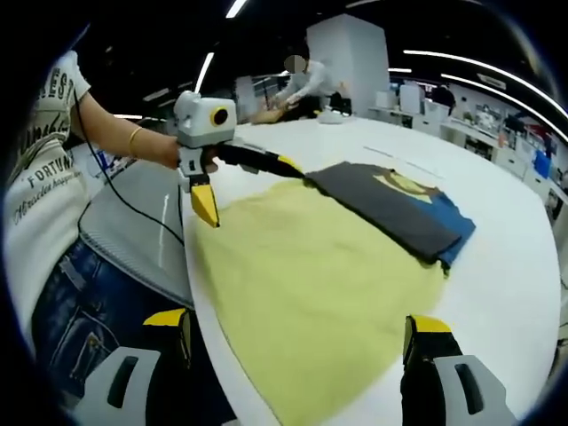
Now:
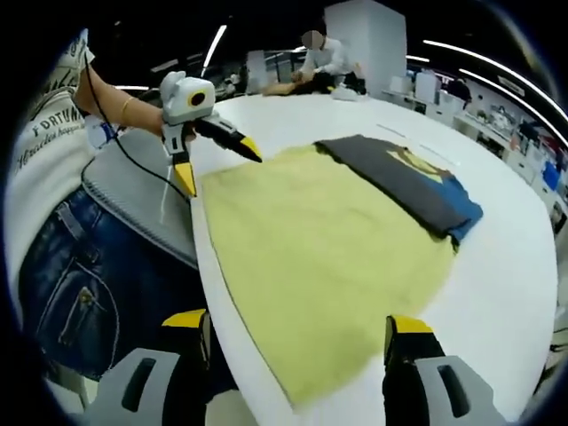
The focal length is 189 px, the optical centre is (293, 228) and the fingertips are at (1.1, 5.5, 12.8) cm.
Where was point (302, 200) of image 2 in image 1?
[290, 240]
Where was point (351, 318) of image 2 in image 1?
[341, 351]
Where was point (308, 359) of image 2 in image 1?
[301, 393]
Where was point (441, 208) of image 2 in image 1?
[430, 231]
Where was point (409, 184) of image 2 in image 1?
[397, 210]
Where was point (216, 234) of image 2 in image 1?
[210, 280]
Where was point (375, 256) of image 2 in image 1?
[363, 290]
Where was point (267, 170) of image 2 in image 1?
[256, 211]
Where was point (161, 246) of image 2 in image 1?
[158, 292]
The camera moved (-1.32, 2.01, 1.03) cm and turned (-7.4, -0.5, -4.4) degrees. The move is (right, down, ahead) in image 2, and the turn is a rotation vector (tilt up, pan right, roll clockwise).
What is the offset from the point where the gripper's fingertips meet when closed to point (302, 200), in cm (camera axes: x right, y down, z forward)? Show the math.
In image 1: (290, 240)
Lens distortion: too large to triangulate
Depth by eye ≈ 25.3 cm
Right of the camera ≈ 1.2 cm
Down from the camera ≈ -3.9 cm
Offset = (right, down, depth) − fingertips = (1.2, -3.9, 25.3) − (1.1, 5.5, 12.8) = (0.1, -9.4, 12.5) cm
Between the fingers? no
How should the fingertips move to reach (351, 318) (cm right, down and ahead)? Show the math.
In image 1: (341, 351)
Lens distortion: significant, but it mostly cancels in the depth
Corrected for the turn = (341, 351) rotated by (7.4, 0.5, 4.4) degrees = (331, 322)
Disparity in x = 331 − 351 = -20 px
Pixels from centre = 331 − 293 = 38 px
Depth = (focal length × move right − pixels from centre × move ahead) / disparity = (189 × (-1.32) − 38 × 1.03) / (-20) = (-249.48 − 39.14) / (-20) = -288.62 / (-20) = 14.4 cm
Right of the camera ≈ 5.0 cm
Down from the camera ≈ 7.7 cm
Offset = (right, down, depth) − fingertips = (5.0, 7.7, 14.4) − (1.1, 5.5, 12.8) = (3.9, 2.2, 1.6) cm
Between the fingers? no
